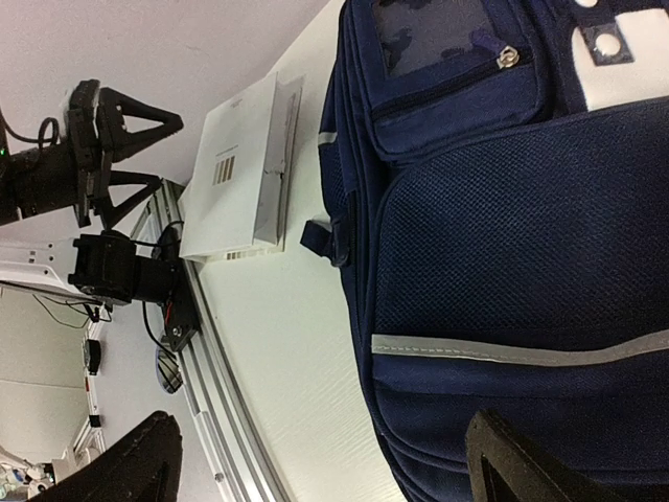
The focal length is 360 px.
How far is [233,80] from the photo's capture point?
501 mm

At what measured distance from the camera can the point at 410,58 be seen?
0.22 m

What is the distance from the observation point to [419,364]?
0.16 m

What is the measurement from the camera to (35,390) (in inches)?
50.52

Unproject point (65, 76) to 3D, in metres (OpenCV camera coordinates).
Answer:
(-0.361, -0.242, 0.365)

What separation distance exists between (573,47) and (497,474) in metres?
0.20

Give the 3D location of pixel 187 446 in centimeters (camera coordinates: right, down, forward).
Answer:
(-18.6, 25.8, 40.8)

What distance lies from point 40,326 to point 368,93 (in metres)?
1.78

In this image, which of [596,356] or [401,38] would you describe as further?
[401,38]

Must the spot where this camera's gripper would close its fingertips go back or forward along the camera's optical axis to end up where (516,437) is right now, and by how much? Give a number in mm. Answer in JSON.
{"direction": "back", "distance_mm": 20}

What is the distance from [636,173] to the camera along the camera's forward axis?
4.66 inches

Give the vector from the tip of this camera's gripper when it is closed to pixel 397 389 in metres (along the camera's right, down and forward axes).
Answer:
(0.033, 0.018, 0.076)

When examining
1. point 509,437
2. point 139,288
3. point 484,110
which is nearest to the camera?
point 509,437

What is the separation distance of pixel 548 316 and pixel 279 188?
1.015ft

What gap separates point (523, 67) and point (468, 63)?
0.118 feet

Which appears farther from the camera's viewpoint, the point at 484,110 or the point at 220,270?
the point at 220,270

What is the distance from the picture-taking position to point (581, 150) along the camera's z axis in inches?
5.37

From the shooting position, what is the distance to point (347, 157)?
9.11 inches

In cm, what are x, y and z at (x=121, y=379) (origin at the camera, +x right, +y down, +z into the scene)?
(-39.4, 24.4, 58.7)

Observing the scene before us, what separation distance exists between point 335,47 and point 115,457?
1.536 ft

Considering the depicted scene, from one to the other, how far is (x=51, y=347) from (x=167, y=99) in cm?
154.9

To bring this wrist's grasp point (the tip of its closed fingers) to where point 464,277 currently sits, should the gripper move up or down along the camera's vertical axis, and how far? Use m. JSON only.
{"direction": "up", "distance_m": 0.039}

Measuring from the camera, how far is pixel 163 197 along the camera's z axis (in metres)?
0.59

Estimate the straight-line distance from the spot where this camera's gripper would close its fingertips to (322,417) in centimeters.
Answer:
23.4

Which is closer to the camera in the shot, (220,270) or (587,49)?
(587,49)

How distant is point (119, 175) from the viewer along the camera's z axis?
33.5 centimetres

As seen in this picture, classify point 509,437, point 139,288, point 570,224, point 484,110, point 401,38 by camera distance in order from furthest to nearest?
point 139,288 → point 401,38 → point 484,110 → point 570,224 → point 509,437
